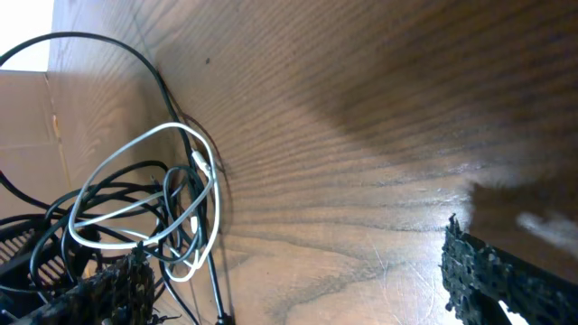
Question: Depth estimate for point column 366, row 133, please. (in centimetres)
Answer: Approx. 12.4 centimetres.

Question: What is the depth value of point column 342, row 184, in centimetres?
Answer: Approx. 13.7 centimetres.

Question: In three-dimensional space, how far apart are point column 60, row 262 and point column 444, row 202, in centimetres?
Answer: Approx. 28.5 centimetres.

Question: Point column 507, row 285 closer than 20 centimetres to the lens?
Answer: Yes.

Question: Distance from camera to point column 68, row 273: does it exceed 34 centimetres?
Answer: No.

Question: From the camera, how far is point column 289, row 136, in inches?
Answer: Approx. 6.2 inches.

